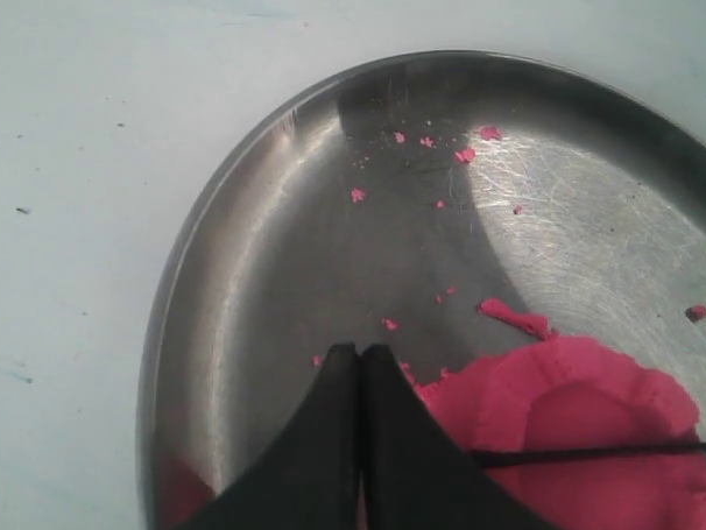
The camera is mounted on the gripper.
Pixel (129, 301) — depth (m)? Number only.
0.157

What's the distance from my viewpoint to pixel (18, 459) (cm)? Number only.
13.4

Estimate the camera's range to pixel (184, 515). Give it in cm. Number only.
13.5

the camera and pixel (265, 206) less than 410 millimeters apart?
Yes.

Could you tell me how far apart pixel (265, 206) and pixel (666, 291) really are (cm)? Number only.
15.5

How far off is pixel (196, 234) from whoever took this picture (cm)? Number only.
15.8

